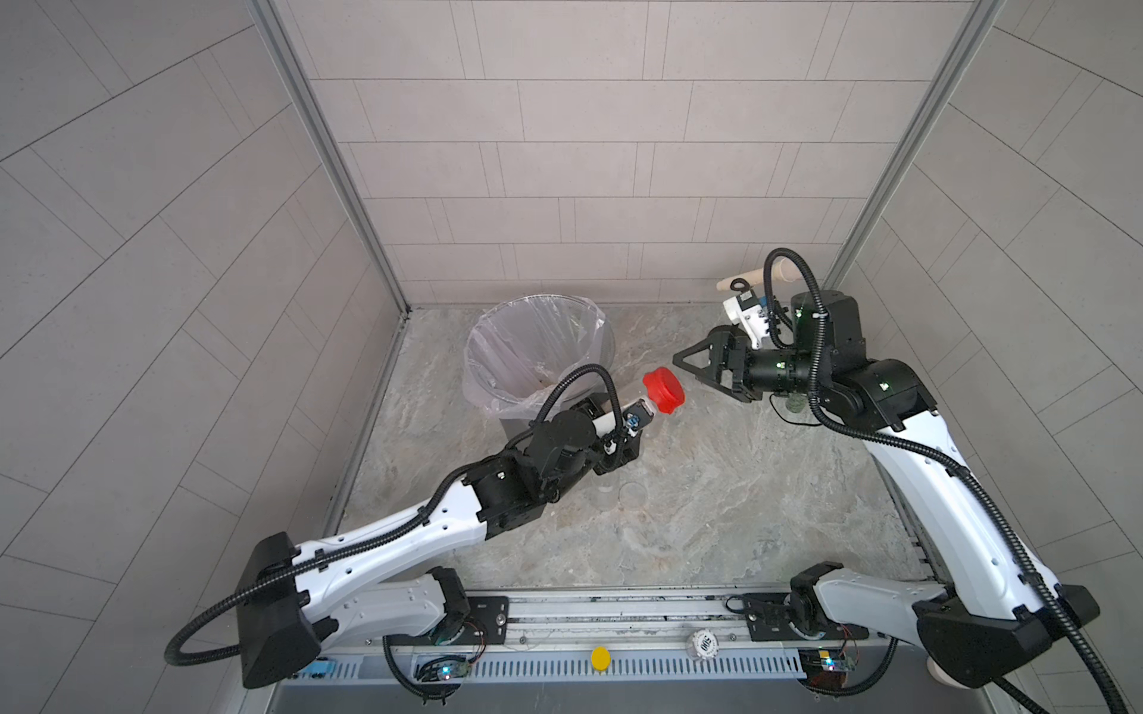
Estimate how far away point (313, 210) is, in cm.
86.5
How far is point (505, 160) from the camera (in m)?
0.949
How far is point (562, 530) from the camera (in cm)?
84.3
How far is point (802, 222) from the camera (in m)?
1.071
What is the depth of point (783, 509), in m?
0.870
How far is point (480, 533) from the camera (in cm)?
48.8
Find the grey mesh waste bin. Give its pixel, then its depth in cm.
(518, 350), 89.5 cm
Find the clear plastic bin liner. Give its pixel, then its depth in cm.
(517, 350), 88.9 cm
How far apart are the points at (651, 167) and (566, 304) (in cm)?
37.0
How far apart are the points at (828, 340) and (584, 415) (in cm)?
29.0
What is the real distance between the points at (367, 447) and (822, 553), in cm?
94.1
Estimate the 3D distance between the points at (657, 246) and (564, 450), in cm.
75.4
